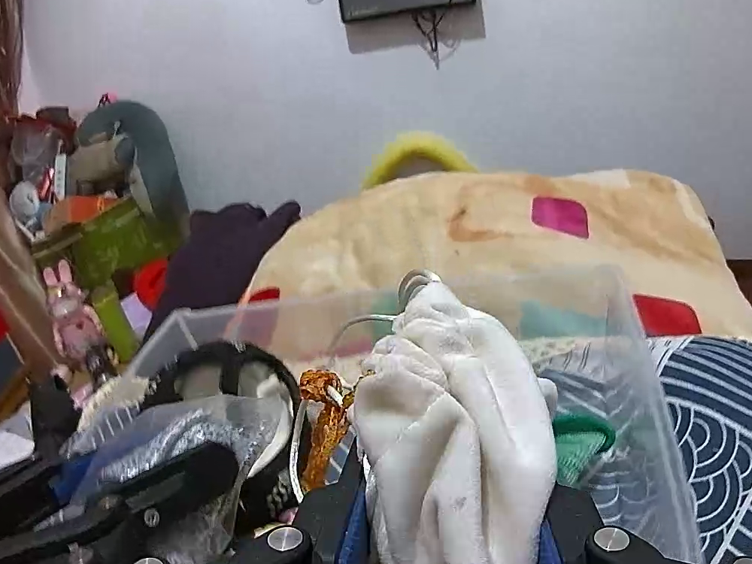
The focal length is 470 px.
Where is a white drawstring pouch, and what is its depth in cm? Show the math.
Location: (453, 410)
Edge pixels: (353, 419), (555, 455)
Apparent size = √((555 - 353)² + (455 - 419)²) = 205 px
Actual size ≈ 4.4 cm
Depth = focal length · actual size / apparent size = 470 · 4.4 / 205 = 10.1 cm
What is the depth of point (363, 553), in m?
0.085
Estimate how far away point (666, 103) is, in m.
1.192
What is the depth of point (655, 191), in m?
0.673
